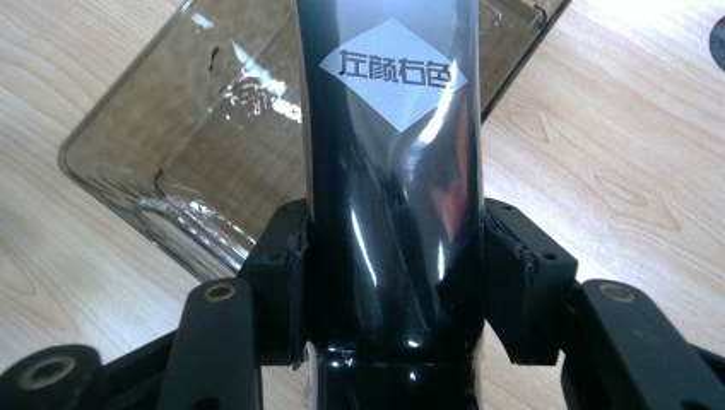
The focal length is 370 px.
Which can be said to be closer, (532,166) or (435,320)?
(435,320)

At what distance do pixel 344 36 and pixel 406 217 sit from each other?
0.039 meters

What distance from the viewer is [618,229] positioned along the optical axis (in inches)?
9.37

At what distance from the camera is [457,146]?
79mm

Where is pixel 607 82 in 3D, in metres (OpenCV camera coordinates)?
(0.166, -0.082, 0.248)

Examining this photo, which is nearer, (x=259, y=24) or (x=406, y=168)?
(x=406, y=168)

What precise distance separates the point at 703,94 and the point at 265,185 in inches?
11.69

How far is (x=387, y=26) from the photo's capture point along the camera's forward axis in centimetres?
7.6

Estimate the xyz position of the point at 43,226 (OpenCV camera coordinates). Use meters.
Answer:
(-0.218, 0.015, 0.252)

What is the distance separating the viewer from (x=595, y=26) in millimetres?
253

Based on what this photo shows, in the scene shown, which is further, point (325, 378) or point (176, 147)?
point (176, 147)

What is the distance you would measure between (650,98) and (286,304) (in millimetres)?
286

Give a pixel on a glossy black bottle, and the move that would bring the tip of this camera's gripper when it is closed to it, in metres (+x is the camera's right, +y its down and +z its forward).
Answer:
(389,212), offset (-0.003, -0.005, -0.037)

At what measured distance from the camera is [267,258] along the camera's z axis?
0.234 ft

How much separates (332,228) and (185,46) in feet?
0.580

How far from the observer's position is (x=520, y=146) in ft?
0.807

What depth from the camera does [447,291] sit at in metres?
0.076

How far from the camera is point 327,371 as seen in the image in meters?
0.076
